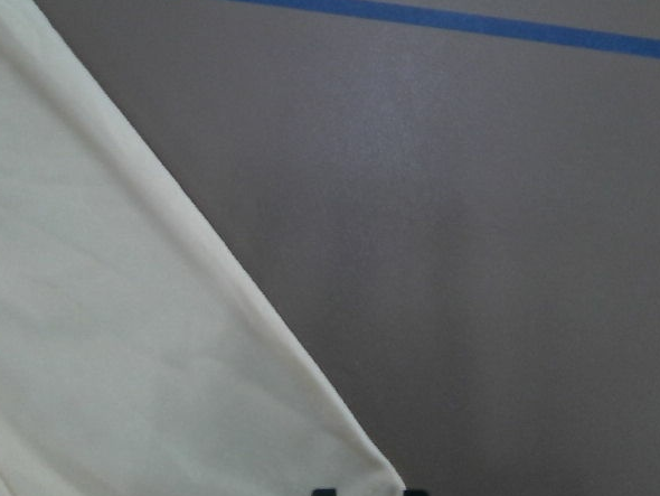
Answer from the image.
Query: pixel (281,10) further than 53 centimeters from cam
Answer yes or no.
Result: No
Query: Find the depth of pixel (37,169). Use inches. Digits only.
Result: 7.8
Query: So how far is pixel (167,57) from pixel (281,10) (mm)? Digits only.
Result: 54
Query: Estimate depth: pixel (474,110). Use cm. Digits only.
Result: 20.9
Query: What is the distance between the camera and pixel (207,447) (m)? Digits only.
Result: 0.163
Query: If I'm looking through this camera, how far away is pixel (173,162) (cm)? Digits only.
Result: 20.0
